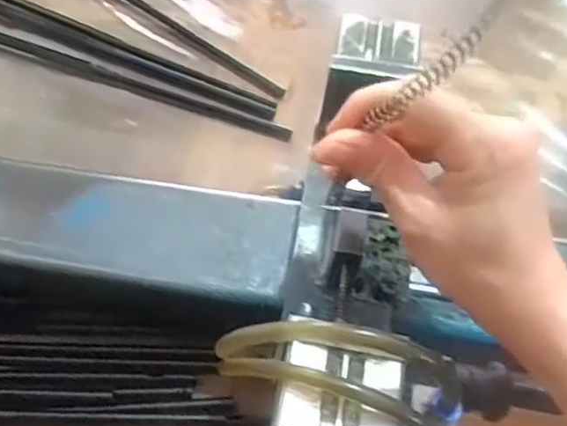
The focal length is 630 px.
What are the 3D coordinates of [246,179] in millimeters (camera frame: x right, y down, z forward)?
(-32, -30, 554)

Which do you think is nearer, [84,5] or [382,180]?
[382,180]

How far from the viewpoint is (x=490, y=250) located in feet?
0.850

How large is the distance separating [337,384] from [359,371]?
0.012 m

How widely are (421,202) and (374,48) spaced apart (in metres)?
0.157

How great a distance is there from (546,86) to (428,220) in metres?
0.415

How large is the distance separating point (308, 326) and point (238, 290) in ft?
0.346

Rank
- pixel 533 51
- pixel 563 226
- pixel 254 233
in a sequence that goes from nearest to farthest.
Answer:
pixel 254 233 → pixel 563 226 → pixel 533 51

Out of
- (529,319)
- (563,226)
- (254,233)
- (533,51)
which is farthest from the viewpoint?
(533,51)

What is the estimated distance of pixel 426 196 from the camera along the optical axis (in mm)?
275

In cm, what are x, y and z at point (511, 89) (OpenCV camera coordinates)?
(21.0, -11.4, 61.2)

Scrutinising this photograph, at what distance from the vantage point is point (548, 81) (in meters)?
0.620

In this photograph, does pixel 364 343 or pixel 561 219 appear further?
pixel 561 219

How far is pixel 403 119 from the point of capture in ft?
0.878

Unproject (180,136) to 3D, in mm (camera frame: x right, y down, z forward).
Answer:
(-89, -66, 545)

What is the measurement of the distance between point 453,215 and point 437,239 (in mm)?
12

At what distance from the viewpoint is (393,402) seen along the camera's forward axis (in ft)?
0.905

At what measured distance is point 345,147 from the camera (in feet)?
0.902

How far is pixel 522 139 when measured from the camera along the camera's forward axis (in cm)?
25.4

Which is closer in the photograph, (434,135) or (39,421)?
(434,135)

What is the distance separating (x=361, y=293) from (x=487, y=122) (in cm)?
15.4

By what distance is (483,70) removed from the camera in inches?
24.47

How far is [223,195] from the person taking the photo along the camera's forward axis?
1.375 feet
